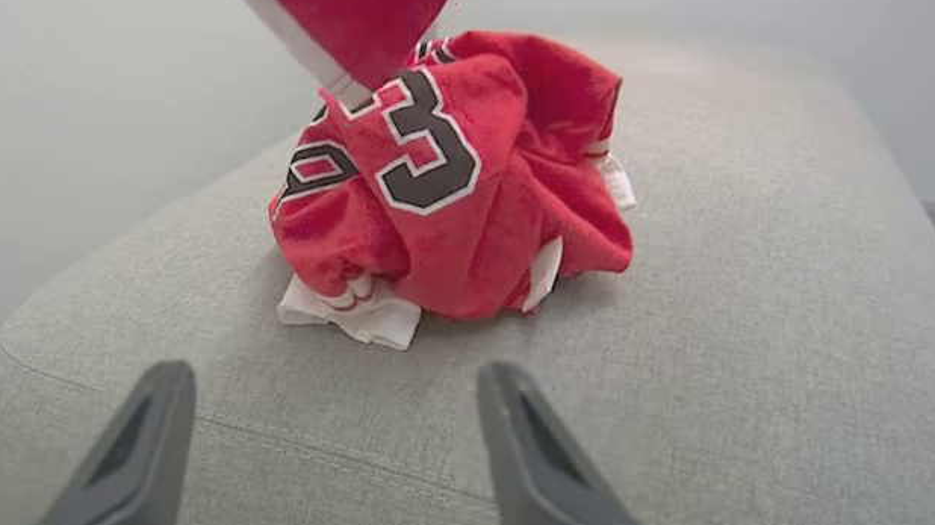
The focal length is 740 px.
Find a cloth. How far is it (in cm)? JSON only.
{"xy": [442, 189], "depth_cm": 30.4}
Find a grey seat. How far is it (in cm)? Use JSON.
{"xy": [778, 378], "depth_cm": 31.0}
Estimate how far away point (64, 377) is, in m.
0.38
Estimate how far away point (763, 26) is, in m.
1.14
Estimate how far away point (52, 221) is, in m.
0.77
